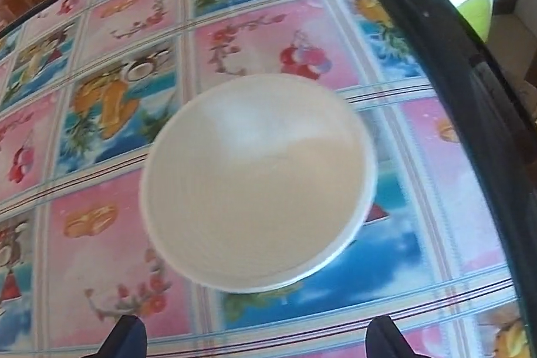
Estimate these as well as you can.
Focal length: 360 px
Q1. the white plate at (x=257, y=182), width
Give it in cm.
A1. The real-world width of the white plate at (x=257, y=182) is close to 12.7 cm.

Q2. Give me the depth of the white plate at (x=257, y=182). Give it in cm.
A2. The depth of the white plate at (x=257, y=182) is 23.1 cm.

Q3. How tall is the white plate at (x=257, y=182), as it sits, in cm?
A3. The white plate at (x=257, y=182) stands 4.5 cm high.

